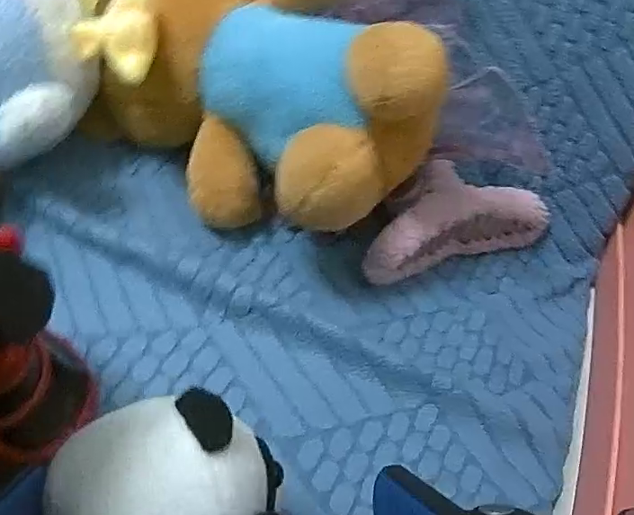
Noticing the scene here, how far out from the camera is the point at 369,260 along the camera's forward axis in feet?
0.916

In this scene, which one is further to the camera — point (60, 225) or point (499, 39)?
point (499, 39)

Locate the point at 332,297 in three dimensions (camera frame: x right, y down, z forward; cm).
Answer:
(0.7, 1.7, 27.8)

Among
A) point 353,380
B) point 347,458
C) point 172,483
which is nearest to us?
point 172,483

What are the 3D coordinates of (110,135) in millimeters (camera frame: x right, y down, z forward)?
(-105, -64, 326)

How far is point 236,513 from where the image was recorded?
11.3 centimetres

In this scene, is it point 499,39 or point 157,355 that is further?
point 499,39

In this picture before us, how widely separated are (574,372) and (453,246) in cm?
8.0

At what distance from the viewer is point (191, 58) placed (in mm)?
281

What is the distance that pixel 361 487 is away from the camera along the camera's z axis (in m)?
0.206

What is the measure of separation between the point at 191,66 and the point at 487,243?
0.534 ft

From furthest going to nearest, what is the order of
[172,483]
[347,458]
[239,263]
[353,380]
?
[239,263]
[353,380]
[347,458]
[172,483]

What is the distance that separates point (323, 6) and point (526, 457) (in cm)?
19.7

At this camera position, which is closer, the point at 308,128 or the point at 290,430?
the point at 290,430

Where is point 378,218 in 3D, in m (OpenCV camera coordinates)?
(0.028, -0.018, 0.305)

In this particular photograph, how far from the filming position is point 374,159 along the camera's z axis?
0.247 metres

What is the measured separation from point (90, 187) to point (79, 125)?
1.68 inches

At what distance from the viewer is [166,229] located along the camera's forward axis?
0.947 feet

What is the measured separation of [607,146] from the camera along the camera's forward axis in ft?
0.989

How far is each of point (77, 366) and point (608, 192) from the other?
0.261m

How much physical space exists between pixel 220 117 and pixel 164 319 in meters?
0.095

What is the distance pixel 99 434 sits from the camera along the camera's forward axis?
0.117 metres

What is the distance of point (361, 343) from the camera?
0.253 metres
